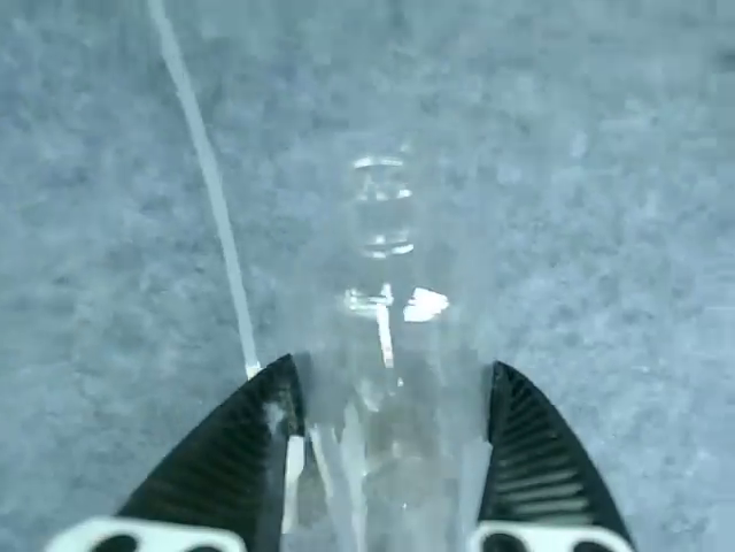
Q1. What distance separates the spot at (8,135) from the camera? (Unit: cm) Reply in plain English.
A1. Roughly 12.7 centimeters.

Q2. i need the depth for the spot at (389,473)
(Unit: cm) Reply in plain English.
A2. 15.1 centimeters or so.

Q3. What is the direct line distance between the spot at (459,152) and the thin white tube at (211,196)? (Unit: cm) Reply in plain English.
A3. ~6.4 centimeters

